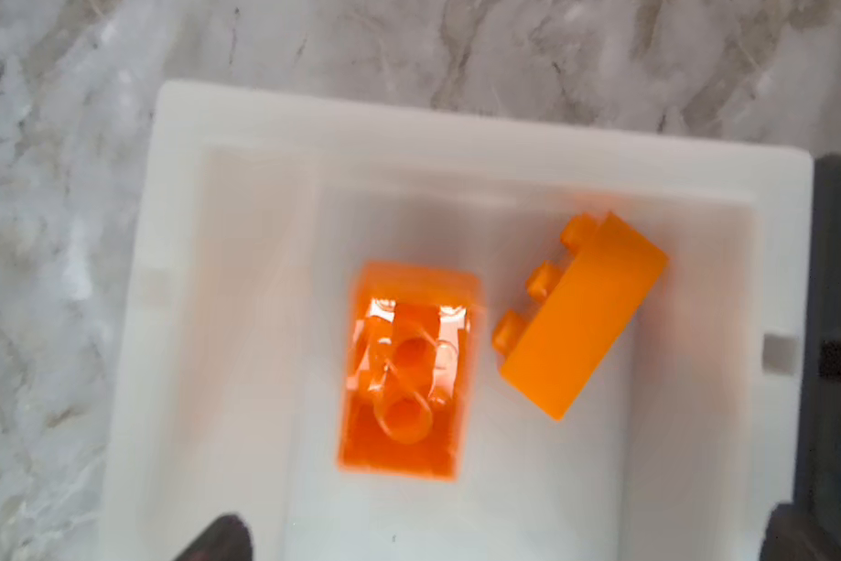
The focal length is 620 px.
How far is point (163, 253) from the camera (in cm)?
11.0
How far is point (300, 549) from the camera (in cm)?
18.0
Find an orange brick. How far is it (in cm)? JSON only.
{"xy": [592, 296], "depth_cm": 15.5}
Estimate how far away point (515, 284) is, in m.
0.18
